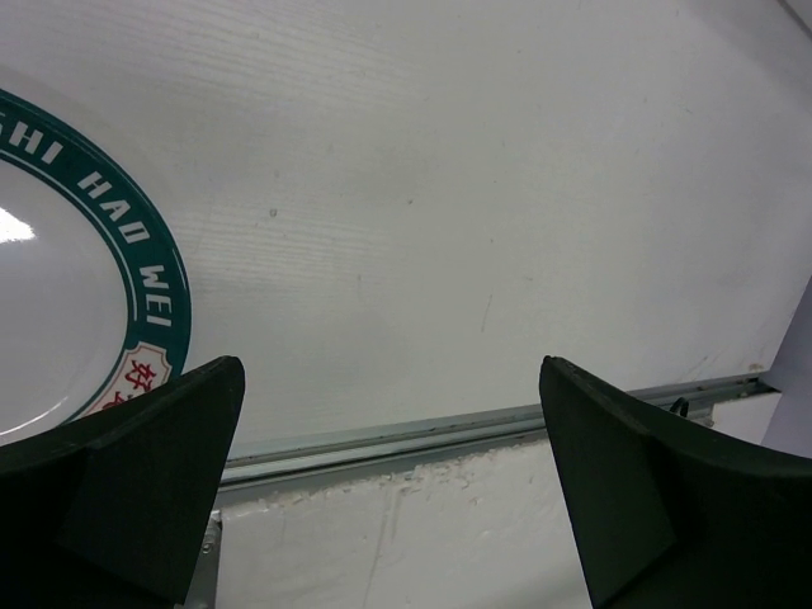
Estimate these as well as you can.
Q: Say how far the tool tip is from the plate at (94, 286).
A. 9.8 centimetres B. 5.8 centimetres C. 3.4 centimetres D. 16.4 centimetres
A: D
